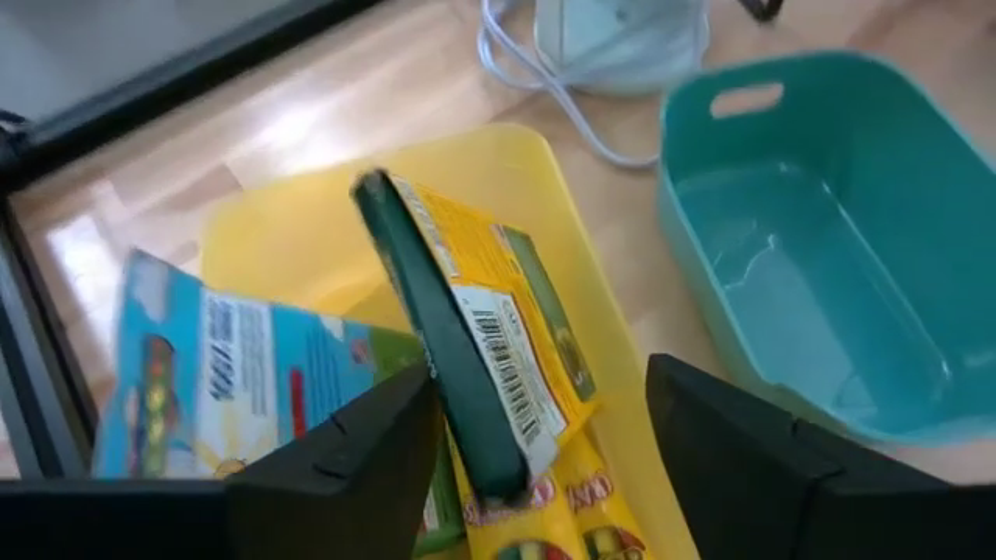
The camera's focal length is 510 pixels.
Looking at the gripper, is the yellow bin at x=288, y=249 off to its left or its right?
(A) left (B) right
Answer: (A) left
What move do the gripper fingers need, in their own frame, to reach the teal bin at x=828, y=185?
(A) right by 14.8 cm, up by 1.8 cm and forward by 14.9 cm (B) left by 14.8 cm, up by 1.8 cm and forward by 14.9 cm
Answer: (A) right by 14.8 cm, up by 1.8 cm and forward by 14.9 cm
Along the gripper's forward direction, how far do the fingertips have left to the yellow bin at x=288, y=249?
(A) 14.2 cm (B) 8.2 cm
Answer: (A) 14.2 cm
